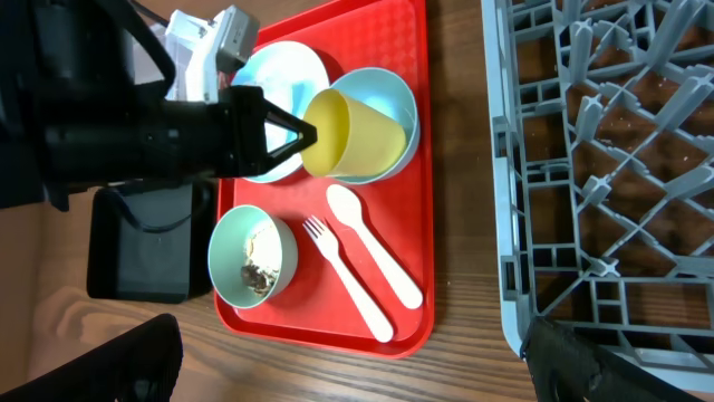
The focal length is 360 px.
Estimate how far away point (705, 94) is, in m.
0.210
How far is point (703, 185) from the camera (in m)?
0.219
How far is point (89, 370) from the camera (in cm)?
6.4
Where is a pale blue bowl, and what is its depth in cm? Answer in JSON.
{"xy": [373, 85], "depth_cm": 38.0}
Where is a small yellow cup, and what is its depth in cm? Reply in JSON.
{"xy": [358, 149], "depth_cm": 30.8}
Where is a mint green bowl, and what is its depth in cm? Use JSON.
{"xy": [247, 218], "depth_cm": 44.4}
